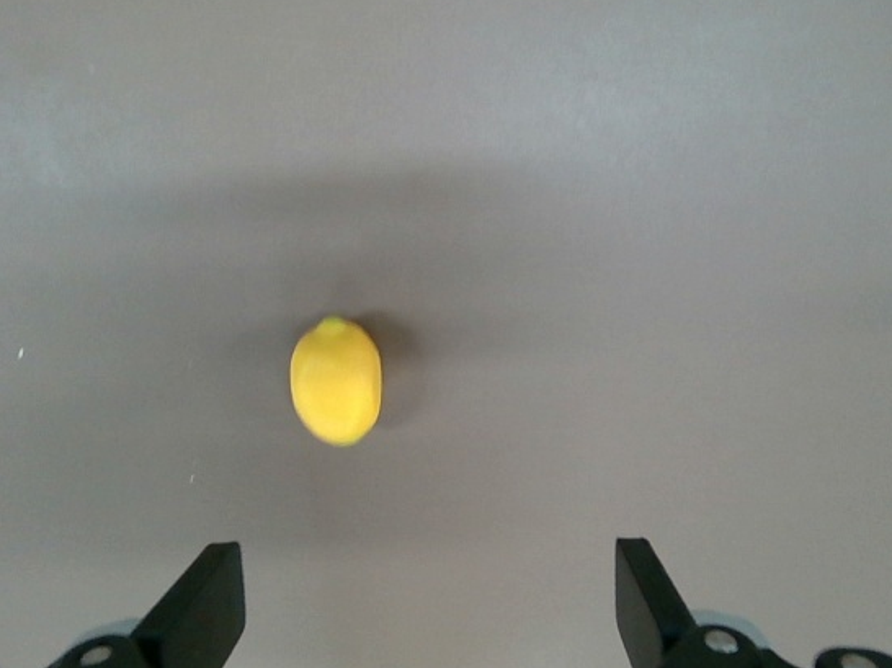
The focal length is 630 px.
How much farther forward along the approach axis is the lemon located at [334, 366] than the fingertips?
approximately 26.0 cm

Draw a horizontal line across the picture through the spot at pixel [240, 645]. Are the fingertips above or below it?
above

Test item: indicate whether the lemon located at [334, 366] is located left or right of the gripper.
left

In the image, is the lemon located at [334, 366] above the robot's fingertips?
yes

